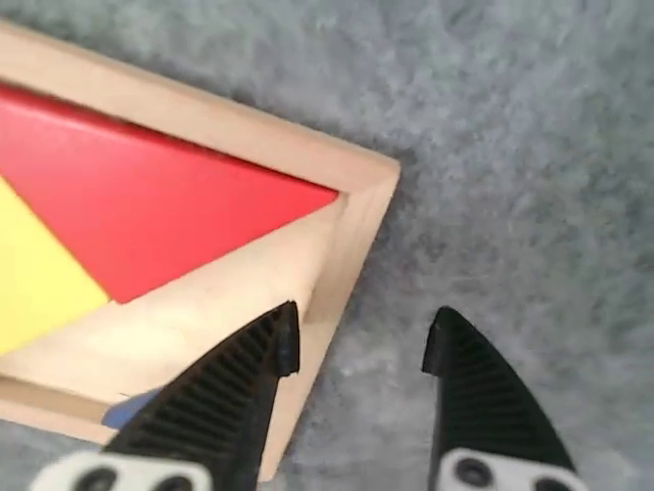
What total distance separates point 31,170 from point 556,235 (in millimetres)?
138

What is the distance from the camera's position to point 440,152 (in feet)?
0.401

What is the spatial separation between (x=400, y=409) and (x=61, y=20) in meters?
0.151

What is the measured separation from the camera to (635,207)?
0.414 ft

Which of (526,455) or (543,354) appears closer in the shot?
(526,455)

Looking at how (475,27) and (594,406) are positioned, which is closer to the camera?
(475,27)

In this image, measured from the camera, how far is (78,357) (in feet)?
0.499

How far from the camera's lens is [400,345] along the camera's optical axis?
5.92 inches

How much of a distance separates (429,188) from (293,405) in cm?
8.0

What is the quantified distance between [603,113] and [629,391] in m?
0.098

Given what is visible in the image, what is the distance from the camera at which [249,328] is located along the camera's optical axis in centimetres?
11.2

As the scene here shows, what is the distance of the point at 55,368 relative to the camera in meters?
0.155

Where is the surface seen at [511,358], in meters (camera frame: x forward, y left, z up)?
(0.151, -0.061, -0.038)

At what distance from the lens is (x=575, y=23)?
10.7 centimetres

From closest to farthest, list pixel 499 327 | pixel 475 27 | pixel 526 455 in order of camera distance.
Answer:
pixel 526 455 < pixel 475 27 < pixel 499 327

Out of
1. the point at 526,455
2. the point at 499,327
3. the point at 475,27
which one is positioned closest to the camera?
the point at 526,455

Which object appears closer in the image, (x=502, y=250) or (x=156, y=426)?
(x=156, y=426)

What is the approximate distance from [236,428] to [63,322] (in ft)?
0.255

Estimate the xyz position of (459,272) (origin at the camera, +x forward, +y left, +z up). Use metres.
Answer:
(0.138, -0.041, -0.009)

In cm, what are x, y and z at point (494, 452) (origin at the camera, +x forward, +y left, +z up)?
(7.9, -2.9, -3.5)

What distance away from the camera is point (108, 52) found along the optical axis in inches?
4.43

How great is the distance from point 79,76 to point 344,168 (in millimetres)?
62

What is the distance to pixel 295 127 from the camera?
10.9 centimetres
